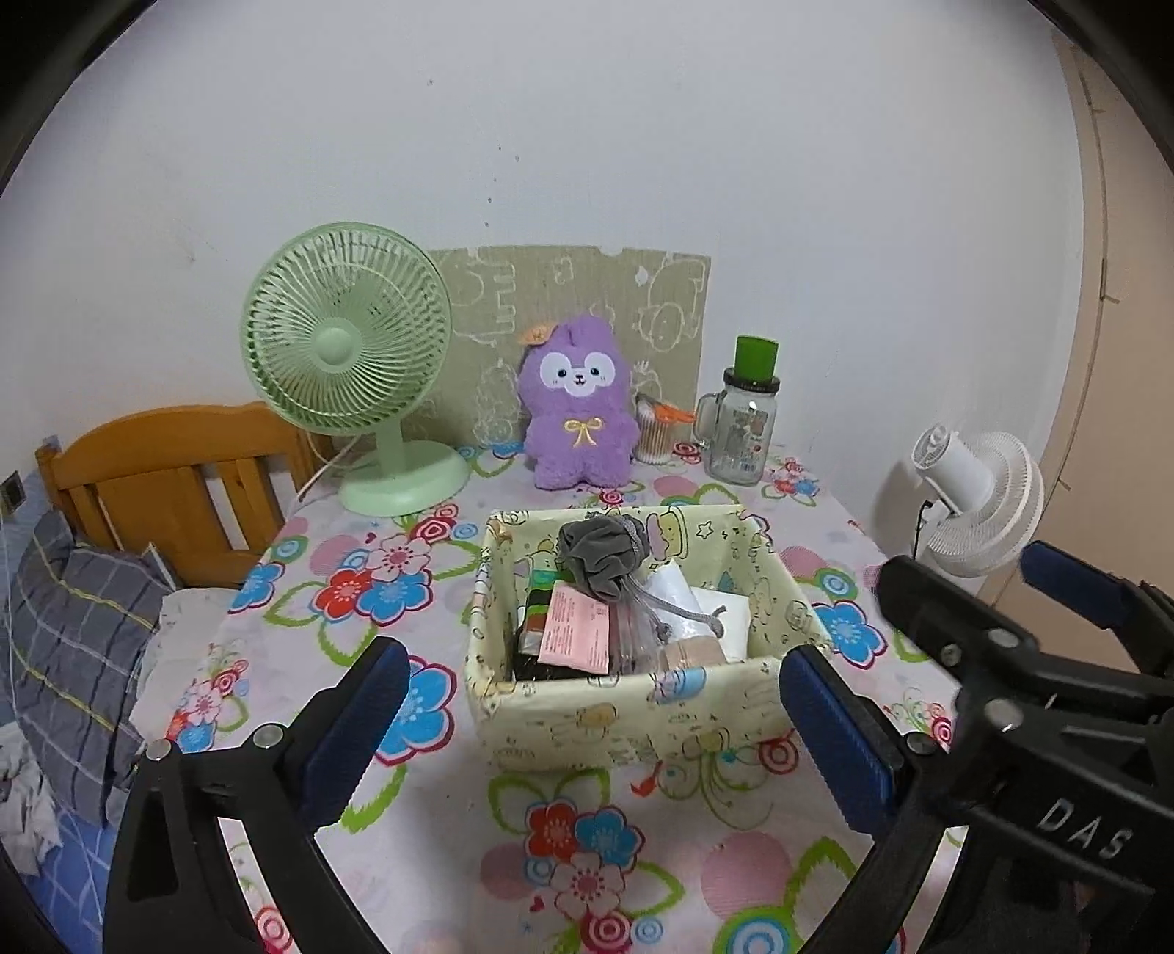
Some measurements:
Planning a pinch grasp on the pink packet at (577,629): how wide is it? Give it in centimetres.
Approximately 4.0 cm

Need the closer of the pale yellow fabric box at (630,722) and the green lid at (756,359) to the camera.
The pale yellow fabric box

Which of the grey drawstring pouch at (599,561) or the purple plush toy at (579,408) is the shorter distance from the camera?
The grey drawstring pouch

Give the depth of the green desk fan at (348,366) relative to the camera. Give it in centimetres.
Approximately 34.8 cm

